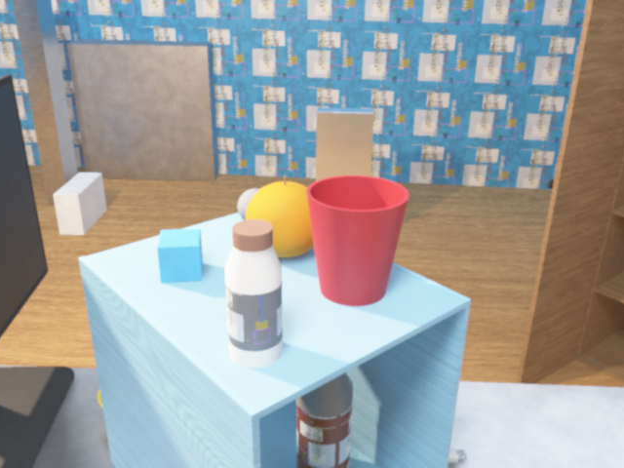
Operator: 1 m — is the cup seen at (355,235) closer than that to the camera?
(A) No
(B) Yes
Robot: (B) Yes
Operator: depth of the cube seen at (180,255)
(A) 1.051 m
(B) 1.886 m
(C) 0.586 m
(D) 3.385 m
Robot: (C) 0.586 m
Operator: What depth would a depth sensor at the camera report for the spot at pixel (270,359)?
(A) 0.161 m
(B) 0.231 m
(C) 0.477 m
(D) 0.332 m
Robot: (C) 0.477 m
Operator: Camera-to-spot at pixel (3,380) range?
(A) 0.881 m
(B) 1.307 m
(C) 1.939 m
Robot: (A) 0.881 m
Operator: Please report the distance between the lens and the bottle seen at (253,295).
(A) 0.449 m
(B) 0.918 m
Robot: (A) 0.449 m
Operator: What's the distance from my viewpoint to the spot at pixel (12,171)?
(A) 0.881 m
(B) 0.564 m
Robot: (A) 0.881 m
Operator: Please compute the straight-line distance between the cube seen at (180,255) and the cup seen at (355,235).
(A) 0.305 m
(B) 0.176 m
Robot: (B) 0.176 m
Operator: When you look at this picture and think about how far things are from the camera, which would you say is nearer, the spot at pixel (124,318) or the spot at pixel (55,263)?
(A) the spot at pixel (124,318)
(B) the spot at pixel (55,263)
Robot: (A) the spot at pixel (124,318)
